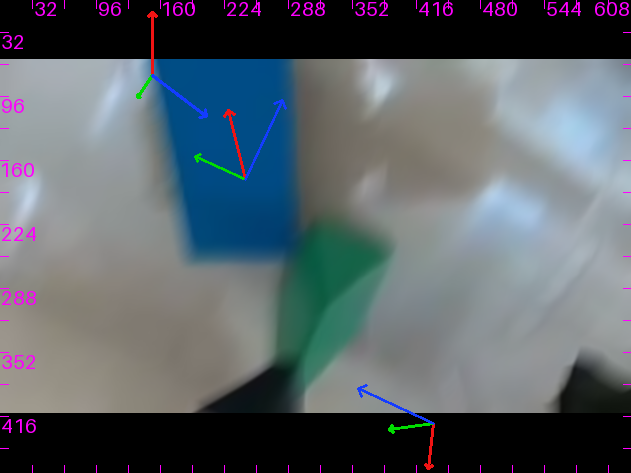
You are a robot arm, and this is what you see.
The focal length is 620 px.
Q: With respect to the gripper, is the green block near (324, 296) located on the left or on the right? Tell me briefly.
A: Pretty sure it's left.
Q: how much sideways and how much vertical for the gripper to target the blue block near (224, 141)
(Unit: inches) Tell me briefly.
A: Just 1.9 in left and 1.4 in up.
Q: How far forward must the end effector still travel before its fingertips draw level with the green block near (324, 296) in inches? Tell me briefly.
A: 1.8 in or so.
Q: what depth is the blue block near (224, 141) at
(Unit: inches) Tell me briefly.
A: The blue block near (224, 141) sits about 5.8 in away.
